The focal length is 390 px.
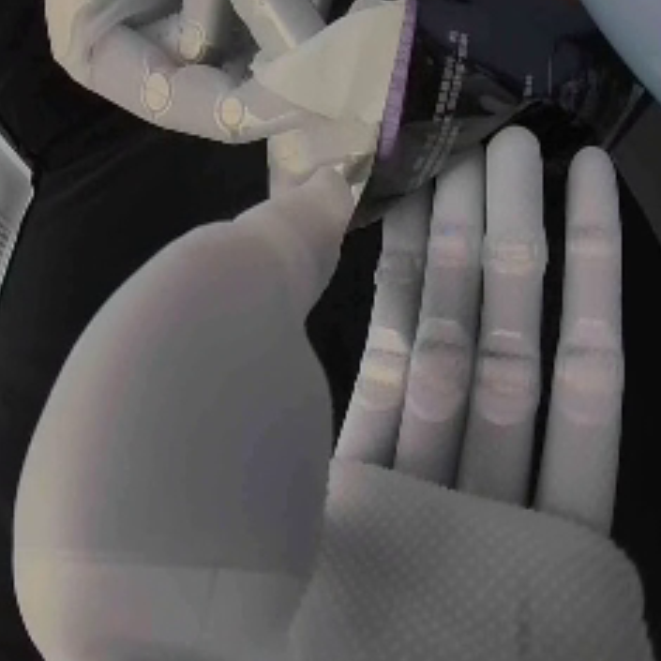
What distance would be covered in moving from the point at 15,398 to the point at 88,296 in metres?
0.360

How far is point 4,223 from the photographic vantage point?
108.0 centimetres

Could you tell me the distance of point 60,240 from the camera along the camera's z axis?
105.0cm

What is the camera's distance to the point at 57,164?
119.7cm

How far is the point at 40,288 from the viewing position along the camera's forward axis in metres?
1.005

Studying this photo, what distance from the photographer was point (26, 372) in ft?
2.991

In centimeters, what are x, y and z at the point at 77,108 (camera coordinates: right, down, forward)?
(-89.1, -61.0, 106.3)

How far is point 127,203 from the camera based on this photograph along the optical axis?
992mm

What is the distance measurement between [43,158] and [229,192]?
98.4 centimetres

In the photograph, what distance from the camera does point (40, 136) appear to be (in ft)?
3.649

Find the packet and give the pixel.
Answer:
(479, 85)

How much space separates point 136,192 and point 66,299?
330mm

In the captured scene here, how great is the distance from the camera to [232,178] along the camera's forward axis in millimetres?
894

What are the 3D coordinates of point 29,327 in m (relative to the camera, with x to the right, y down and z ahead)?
(-0.934, 0.014, 0.966)

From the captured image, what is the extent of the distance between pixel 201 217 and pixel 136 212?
0.250 m
